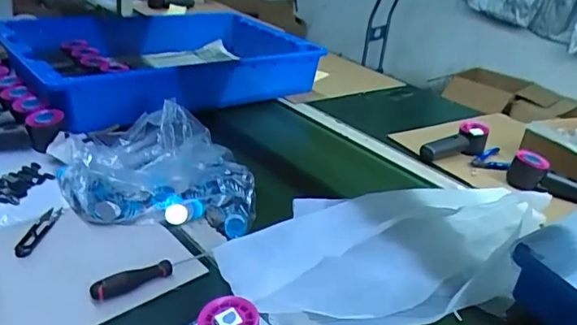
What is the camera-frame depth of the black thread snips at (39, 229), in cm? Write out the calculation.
Edge pixels: (59, 208), (18, 257)
Real span parallel to the image plane ≈ 8.3 cm
Span in the image = √((59 - 18)² + (257 - 208)²) = 64 px
Focal length ≈ 490 px
Distance = focal length · real span / span in the image = 490 · 8.3 / 64 = 63.5 cm
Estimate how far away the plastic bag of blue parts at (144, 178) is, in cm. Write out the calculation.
Edge pixels: (57, 174), (255, 196)
Real span parallel to the image plane ≈ 29.7 cm
Span in the image = √((255 - 57)² + (196 - 174)²) = 199 px
Distance = focal length · real span / span in the image = 490 · 29.7 / 199 = 73.1 cm
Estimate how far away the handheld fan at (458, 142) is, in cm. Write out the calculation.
Edge pixels: (420, 147), (488, 135)
Real span parallel to the image plane ≈ 13.7 cm
Span in the image = √((488 - 420)² + (147 - 135)²) = 69 px
Distance = focal length · real span / span in the image = 490 · 13.7 / 69 = 97.3 cm
